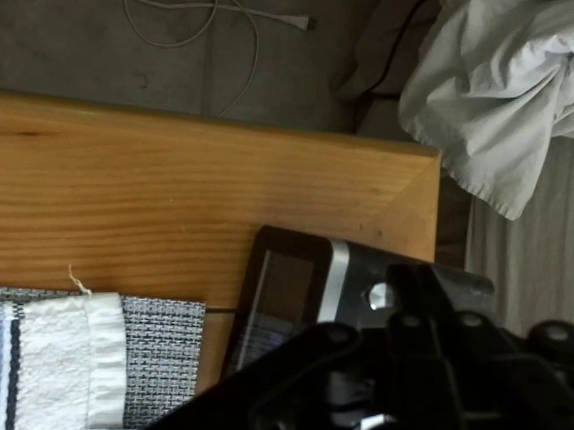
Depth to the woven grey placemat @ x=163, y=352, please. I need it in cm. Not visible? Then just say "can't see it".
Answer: 23
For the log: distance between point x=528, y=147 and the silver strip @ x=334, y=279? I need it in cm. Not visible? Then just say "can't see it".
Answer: 35
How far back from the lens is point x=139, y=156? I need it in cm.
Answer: 22
